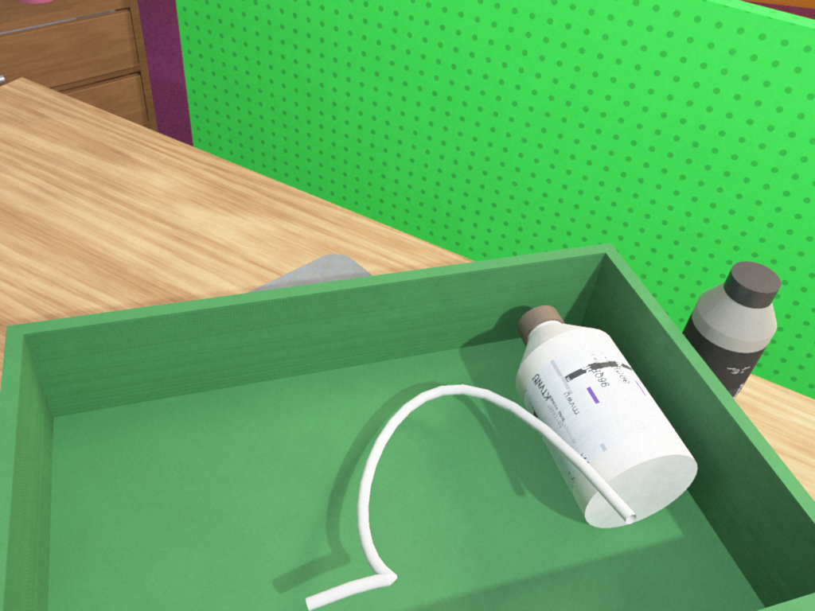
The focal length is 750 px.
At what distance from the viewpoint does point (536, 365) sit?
0.46 m

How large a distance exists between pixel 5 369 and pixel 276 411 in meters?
0.16

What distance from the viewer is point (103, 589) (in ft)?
1.26

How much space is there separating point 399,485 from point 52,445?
0.21 m

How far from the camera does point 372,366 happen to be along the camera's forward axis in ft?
1.68

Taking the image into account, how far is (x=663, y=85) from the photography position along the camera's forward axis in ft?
2.29

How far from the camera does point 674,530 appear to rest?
439 millimetres

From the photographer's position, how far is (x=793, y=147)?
0.67 meters

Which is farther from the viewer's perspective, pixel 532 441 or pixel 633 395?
pixel 532 441

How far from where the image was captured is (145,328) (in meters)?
0.43

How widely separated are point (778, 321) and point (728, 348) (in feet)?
1.18

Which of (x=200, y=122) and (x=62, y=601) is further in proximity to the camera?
(x=200, y=122)

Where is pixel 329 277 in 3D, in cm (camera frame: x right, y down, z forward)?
(-6.0, -2.2, 58.1)

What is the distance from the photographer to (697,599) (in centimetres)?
40.9

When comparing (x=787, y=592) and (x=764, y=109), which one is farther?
(x=764, y=109)

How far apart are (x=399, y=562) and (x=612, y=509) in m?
0.12

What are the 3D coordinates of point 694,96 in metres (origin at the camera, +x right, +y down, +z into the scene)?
(0.264, -0.192, 0.691)
